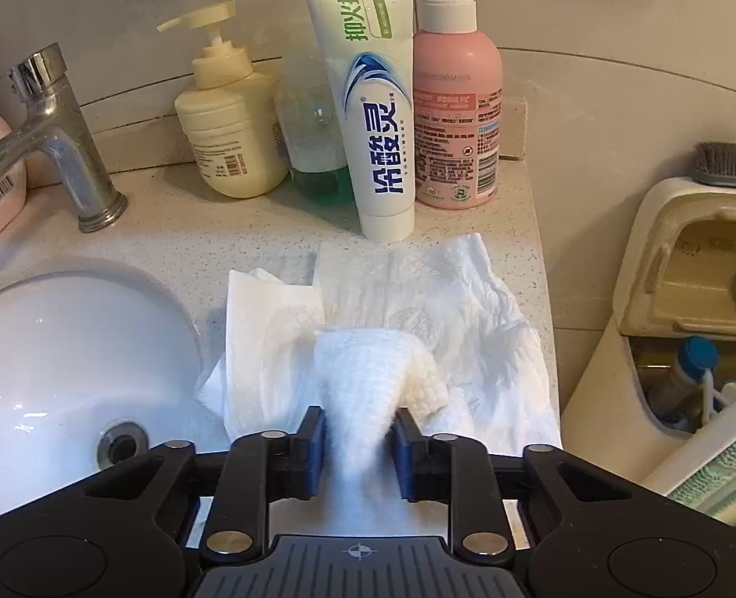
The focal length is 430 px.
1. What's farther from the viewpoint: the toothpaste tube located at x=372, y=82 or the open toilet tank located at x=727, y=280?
the open toilet tank
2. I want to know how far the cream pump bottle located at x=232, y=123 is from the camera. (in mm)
About 254 mm.
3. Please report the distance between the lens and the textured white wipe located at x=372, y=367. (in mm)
137 mm or so.
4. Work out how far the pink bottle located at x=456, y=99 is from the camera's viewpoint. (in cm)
Depth: 21.9 cm.
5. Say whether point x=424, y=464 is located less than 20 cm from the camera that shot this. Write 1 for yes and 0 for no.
1
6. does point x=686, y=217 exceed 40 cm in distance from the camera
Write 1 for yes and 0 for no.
0
